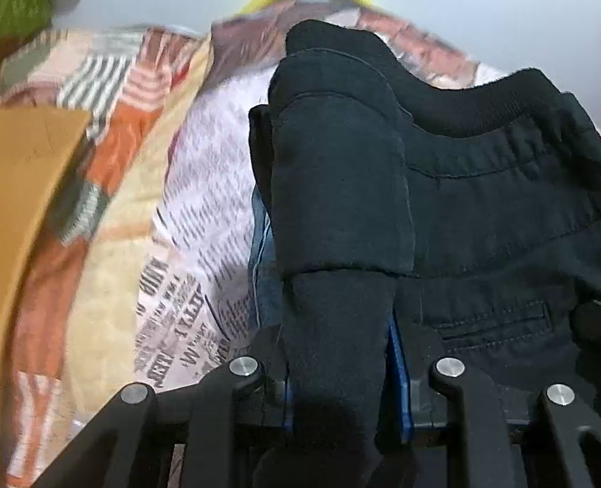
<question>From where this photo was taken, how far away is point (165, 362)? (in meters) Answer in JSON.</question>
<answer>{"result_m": 0.22}</answer>
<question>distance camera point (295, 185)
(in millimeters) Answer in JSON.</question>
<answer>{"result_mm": 98}</answer>
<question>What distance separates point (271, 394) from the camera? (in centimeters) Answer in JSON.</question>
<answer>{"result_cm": 8}</answer>
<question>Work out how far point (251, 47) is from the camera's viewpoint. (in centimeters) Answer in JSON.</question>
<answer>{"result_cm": 41}</answer>
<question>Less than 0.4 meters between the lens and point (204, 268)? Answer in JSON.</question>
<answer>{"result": true}</answer>
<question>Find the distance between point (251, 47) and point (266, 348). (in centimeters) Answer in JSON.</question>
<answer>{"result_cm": 42}</answer>
